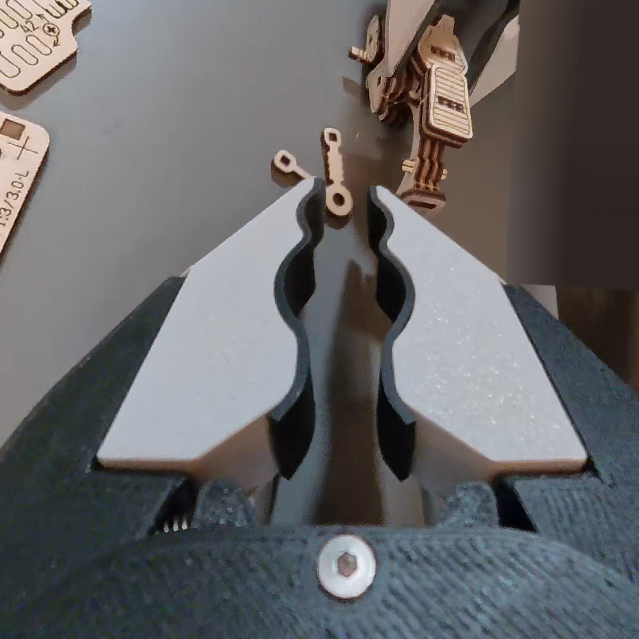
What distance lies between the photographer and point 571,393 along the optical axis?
74mm

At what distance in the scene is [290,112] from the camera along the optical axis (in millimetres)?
154

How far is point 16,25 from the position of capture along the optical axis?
0.115 m

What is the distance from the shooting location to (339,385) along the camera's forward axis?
0.153m

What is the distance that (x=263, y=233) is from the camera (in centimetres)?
10.9

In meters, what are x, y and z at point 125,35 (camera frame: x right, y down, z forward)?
(-0.055, -0.083, 0.130)

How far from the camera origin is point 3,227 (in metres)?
0.113

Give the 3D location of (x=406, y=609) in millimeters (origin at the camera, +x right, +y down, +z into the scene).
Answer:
(9, 27, 52)

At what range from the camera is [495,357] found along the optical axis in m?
0.080

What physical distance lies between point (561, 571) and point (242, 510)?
0.118 ft

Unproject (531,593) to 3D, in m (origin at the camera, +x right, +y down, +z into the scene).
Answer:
(0.022, 0.026, 0.052)

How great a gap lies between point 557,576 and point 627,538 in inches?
0.51

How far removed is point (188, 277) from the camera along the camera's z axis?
0.098 m

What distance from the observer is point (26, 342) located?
115mm
